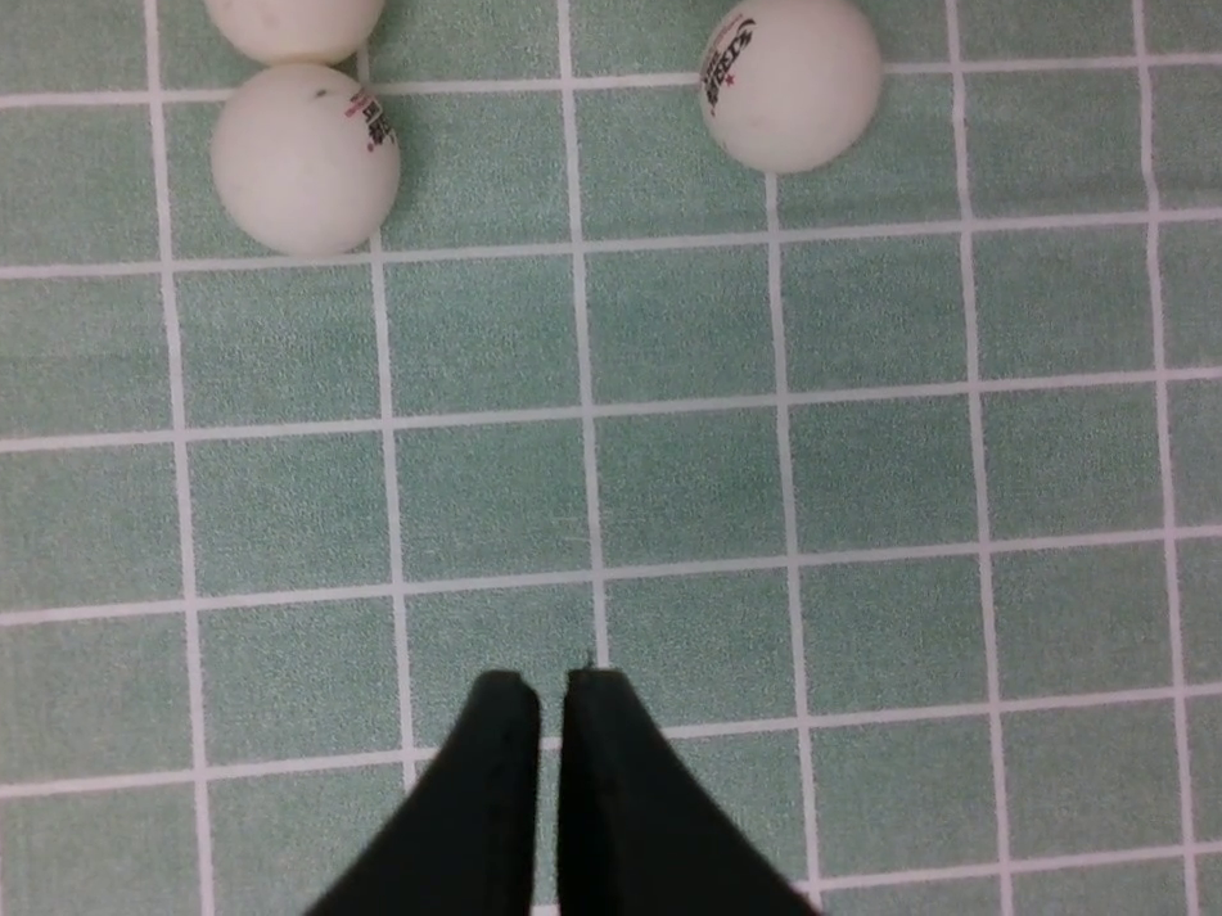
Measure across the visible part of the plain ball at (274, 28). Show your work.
True span ≈ 3.3 cm
Endpoints: (216, 28), (373, 28)
Span in the image = 373 - 216 = 157 px
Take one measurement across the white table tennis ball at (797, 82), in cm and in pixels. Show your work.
True span ≈ 3.9 cm
Endpoints: (700, 82), (882, 82)
Span in the image = 882 - 700 = 182 px
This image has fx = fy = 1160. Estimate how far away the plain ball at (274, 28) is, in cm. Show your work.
Distance = focal length × true span / span in the image = 1160 × 3.3 / 157 = 24.4 cm
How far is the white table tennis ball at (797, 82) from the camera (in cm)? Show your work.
Distance = focal length × true span / span in the image = 1160 × 3.9 / 182 = 24.9 cm
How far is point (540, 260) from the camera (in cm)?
27.5
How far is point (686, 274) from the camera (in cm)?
27.8
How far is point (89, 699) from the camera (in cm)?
26.5
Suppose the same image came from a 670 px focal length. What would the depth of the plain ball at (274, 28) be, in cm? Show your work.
Distance = focal length × true span / span in the image = 670 × 3.3 / 157 = 14.1 cm
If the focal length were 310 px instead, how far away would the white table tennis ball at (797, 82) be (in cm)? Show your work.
Distance = focal length × true span / span in the image = 310 × 3.9 / 182 = 6.6 cm
